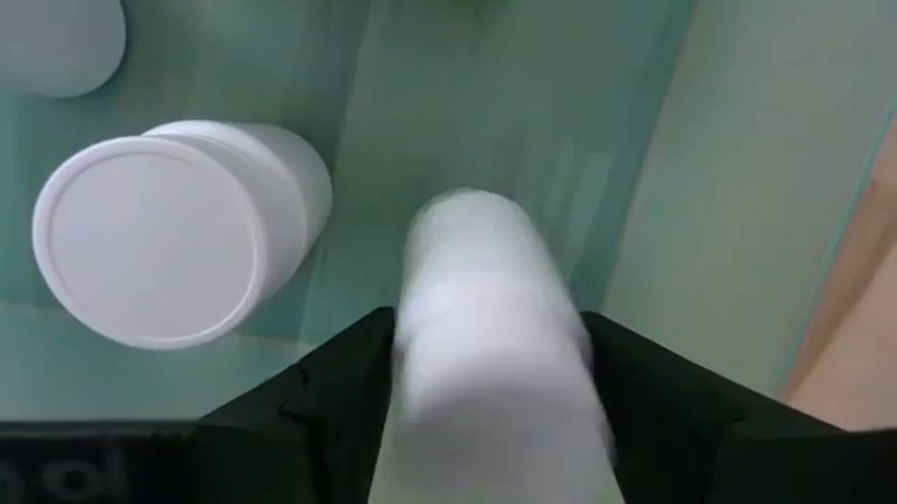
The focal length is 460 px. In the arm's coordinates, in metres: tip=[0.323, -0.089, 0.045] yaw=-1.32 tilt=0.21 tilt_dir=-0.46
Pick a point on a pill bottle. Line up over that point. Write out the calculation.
Pill bottle: pixel (491, 352)
Going straight down, the gripper lands at: (493, 334)
Gap right in the image ≈ -0.007 m
Gap up in the image ≈ 0.009 m (as if seen from straight overhead; perspective puts the point's pixel below the landing spot)
Image right, in the arm's axes = (cos(yaw), sin(yaw)) = (cos(-1.32), sin(-1.32)) = (0.248, -0.969)
Image up, in the arm's axes = (-sin(yaw), cos(yaw)) = (0.969, 0.248)
Move = gap right × image right + gap up × image up = -0.007 × (0.248, -0.969) + 0.009 × (0.969, 0.248) = (0.007, 0.009) m
Target = tip + move = (0.323, -0.089) + (0.007, 0.009) = (0.330, -0.080) m
Distance to move = √(0.007² + 0.009²) = 0.011 m
Lined up already (within 0.02 m)? 0.011 < 0.02, so yes
